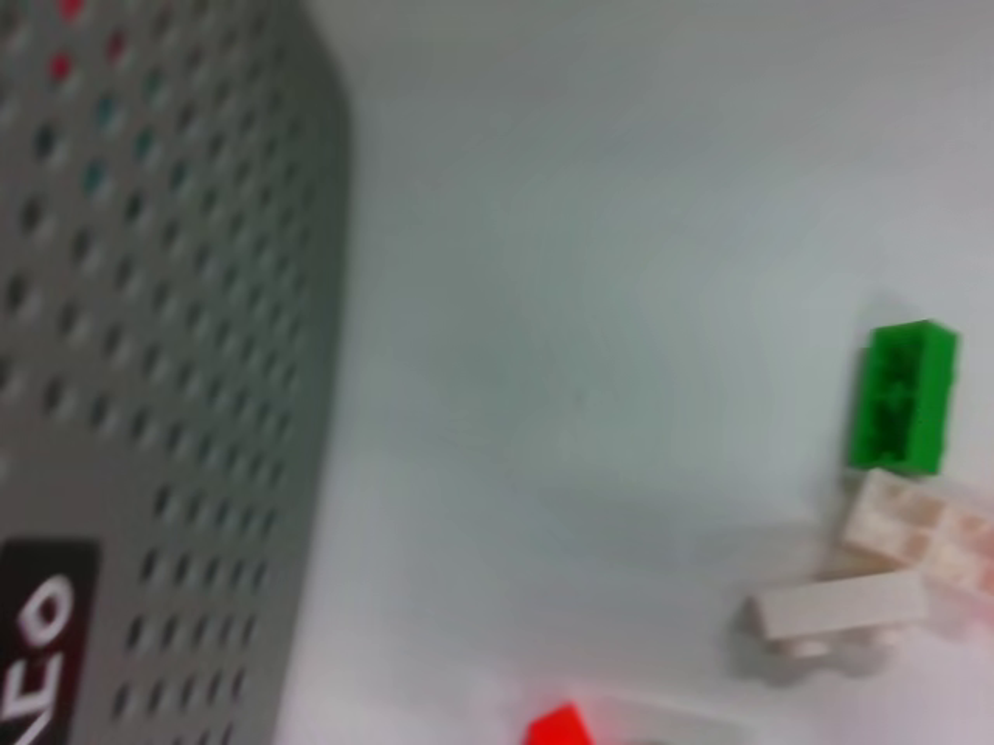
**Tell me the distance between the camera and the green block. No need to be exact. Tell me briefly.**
It's about 8 inches away.

